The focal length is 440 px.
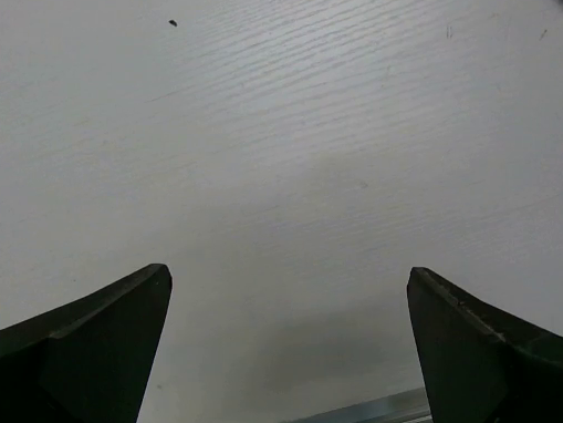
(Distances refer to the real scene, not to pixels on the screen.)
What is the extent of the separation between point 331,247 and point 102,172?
14.8 centimetres

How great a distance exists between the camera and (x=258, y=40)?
0.252m

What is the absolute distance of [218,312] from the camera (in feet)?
0.897

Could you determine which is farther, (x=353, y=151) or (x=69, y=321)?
(x=353, y=151)

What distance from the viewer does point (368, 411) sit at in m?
0.270

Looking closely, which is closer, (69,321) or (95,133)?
(69,321)

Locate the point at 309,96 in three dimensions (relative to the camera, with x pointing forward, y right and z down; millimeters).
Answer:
(252, 16, -66)

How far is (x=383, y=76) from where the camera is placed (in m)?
0.246

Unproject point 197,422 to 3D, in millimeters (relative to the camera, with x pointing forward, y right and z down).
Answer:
(284, -56, 140)

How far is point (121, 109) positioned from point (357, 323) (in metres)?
0.194

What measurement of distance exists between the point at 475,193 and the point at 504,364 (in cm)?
19.1

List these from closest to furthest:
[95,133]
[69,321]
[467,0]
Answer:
[69,321] → [467,0] → [95,133]

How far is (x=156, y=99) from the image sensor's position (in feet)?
0.862

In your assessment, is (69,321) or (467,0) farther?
(467,0)

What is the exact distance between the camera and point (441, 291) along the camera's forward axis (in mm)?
113

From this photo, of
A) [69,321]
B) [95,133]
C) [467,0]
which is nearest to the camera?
[69,321]

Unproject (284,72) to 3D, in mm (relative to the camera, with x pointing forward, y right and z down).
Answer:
(252, 2, -80)

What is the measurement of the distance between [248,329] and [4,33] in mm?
231

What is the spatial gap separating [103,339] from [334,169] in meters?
0.177

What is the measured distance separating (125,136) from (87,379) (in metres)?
0.196

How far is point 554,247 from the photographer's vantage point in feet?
0.803

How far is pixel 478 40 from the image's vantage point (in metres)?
0.237

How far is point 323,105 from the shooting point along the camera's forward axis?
252 mm
